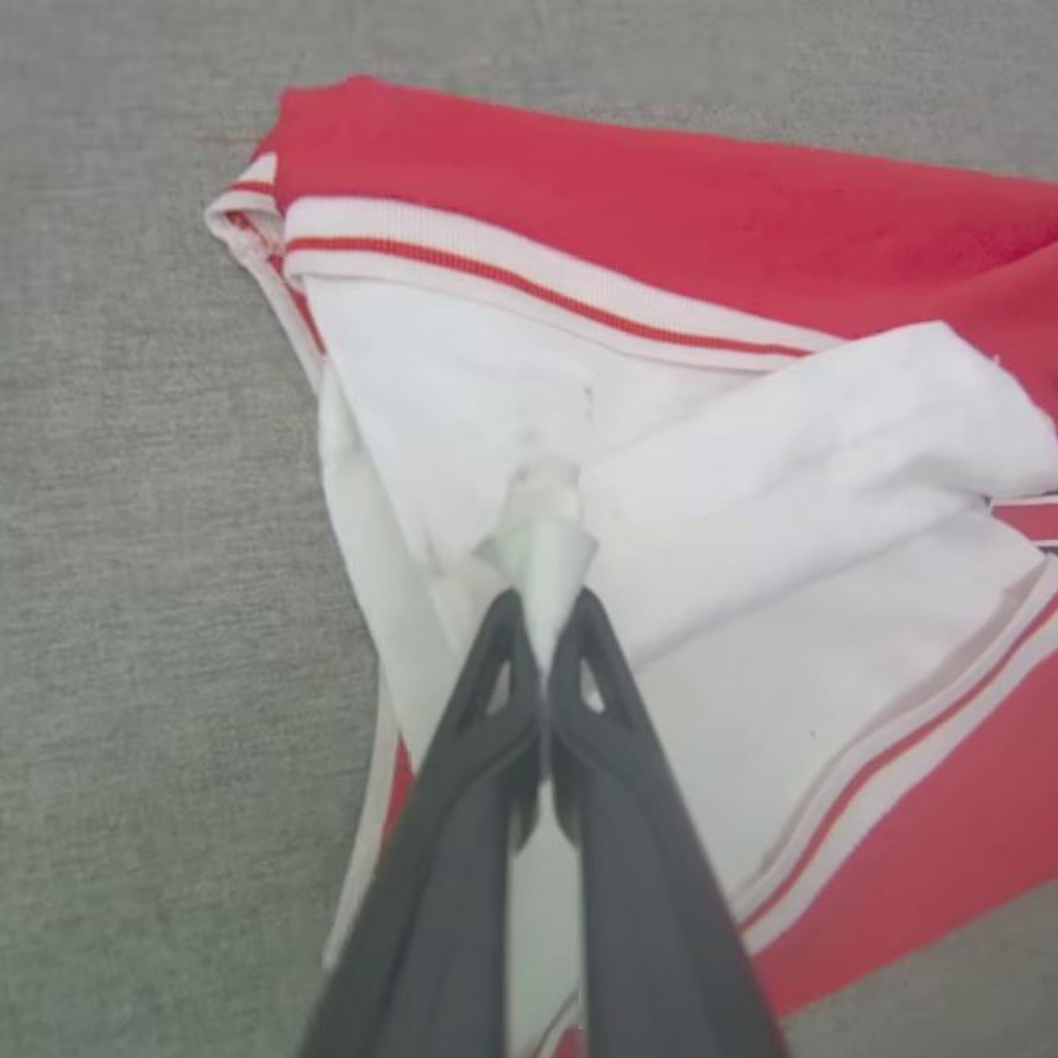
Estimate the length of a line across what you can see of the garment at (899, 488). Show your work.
Actual size ≈ 19.4 cm
Edge pixels: (840, 986), (937, 169)
Size in pixels = √((937 − 840)² + (986 − 169)²) = 823 px
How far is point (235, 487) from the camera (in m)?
0.146
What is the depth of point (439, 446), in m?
0.149
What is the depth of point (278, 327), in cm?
15.6
